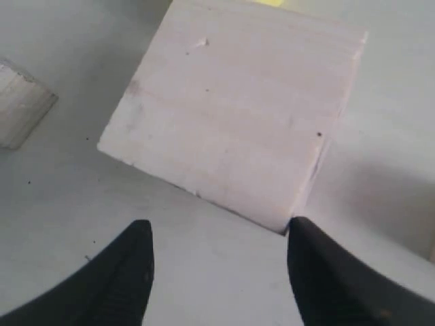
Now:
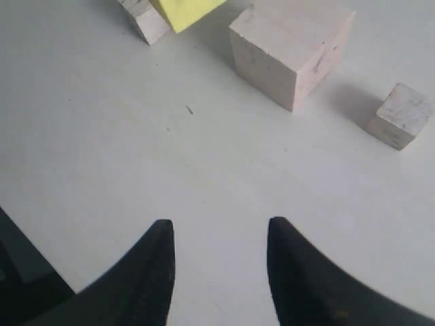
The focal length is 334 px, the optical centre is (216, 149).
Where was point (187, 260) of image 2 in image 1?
out of view
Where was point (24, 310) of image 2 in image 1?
out of view
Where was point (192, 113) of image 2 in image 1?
hidden
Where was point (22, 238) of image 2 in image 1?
out of view
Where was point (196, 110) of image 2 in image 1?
hidden
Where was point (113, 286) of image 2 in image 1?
on the gripper
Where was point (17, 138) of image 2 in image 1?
out of view
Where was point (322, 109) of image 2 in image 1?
[332, 222]
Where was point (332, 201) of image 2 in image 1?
out of view
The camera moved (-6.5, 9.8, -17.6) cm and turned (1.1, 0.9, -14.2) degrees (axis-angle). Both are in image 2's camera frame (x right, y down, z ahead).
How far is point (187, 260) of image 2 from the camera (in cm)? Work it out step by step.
In image 1: out of view, so can't triangulate
Estimated depth ~ 32.5 cm
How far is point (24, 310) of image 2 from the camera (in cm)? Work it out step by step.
In image 1: out of view, so can't triangulate
Estimated depth ~ 39.3 cm
